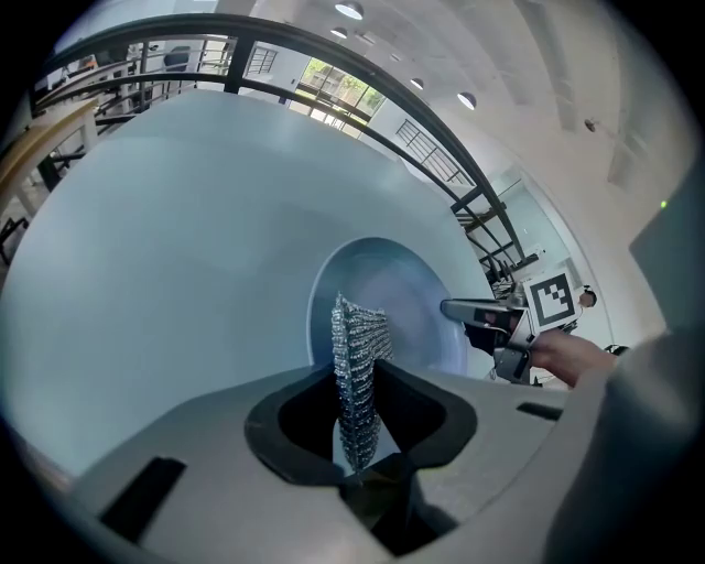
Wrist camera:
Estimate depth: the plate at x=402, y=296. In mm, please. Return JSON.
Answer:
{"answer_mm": 240}
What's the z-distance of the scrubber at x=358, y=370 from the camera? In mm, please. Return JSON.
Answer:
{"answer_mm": 76}
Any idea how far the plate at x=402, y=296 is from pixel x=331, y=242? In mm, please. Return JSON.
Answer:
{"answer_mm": 128}
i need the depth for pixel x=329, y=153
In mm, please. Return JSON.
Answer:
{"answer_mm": 335}
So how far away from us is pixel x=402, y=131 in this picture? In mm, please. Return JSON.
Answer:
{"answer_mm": 4482}
